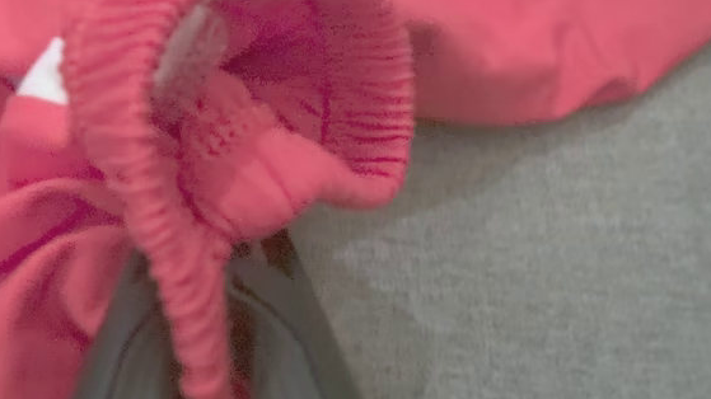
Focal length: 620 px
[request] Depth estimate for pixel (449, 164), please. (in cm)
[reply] Roughly 17.4 cm from the viewpoint.
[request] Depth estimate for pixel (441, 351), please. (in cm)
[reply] Roughly 15.1 cm from the viewpoint.
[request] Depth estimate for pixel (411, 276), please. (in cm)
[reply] Roughly 15.9 cm from the viewpoint.
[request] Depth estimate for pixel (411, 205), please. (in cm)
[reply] Roughly 16.8 cm from the viewpoint.
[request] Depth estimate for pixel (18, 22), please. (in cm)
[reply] Roughly 11.5 cm from the viewpoint.
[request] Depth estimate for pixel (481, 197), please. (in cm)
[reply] Roughly 17.0 cm from the viewpoint.
